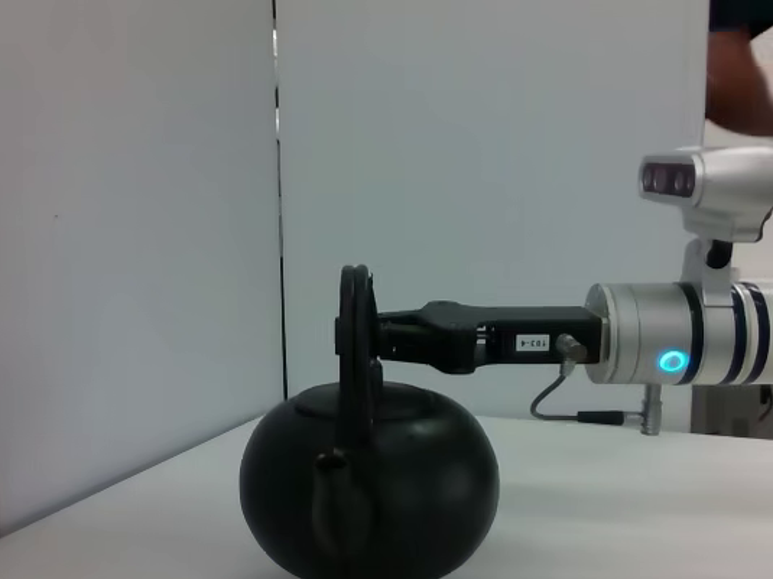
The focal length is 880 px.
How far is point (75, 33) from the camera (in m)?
0.652
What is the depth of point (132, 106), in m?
0.716
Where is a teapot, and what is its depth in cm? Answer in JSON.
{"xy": [367, 480], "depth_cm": 39.5}
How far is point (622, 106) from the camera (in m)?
0.795
